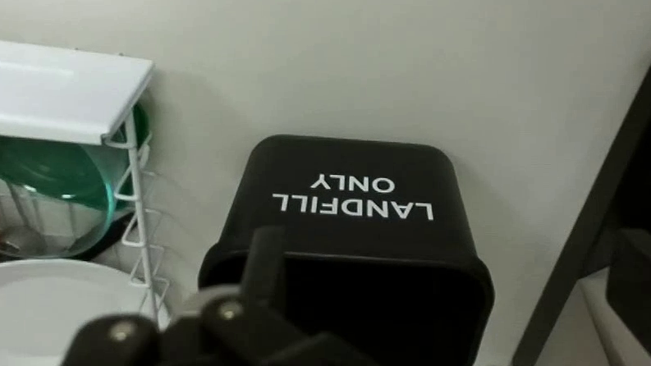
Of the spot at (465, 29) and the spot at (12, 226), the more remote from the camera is the spot at (12, 226).
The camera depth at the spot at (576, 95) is 46.7 cm.
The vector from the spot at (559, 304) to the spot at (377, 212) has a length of 29.5 cm.
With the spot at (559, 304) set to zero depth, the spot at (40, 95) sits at -21.5 cm.
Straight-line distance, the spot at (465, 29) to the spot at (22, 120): 30.5 cm.
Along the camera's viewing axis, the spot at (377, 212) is 40.8 cm out.
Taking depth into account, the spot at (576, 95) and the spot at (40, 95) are 38.5 cm apart.
